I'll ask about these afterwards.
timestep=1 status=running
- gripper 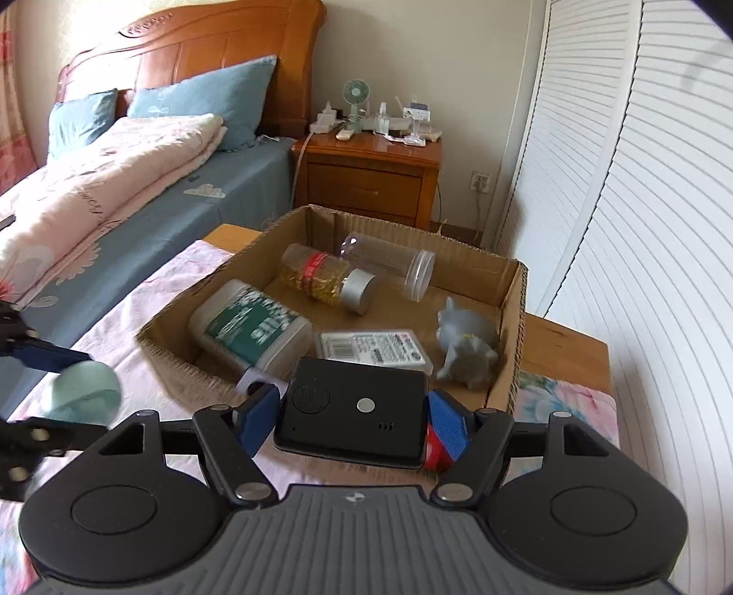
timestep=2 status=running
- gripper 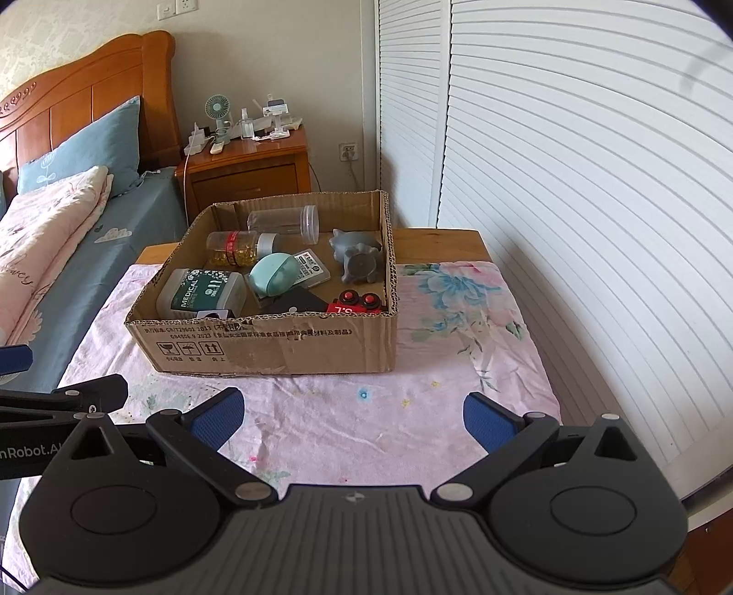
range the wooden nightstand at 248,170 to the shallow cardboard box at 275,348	37.9 inches
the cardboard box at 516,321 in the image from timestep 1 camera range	9.9 inches
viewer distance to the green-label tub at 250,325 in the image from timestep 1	9.8 inches
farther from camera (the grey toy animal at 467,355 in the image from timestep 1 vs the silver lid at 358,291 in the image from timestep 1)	the silver lid
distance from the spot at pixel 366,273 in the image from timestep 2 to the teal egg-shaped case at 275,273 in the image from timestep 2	3.8 inches
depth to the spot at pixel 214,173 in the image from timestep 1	33.7 inches
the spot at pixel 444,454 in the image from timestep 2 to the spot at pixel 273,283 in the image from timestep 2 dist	9.1 inches
